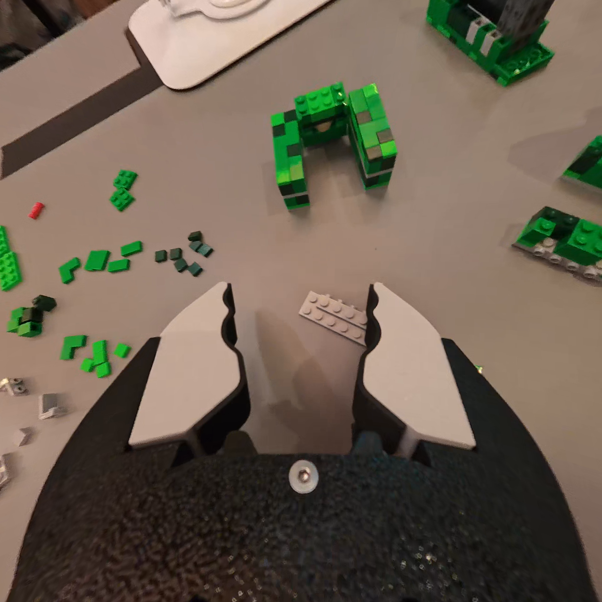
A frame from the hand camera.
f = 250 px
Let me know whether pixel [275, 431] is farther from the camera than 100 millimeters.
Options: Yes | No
Yes
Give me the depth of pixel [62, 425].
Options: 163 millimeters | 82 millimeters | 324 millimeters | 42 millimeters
163 millimeters
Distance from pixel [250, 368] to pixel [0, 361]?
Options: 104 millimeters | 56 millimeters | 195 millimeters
195 millimeters
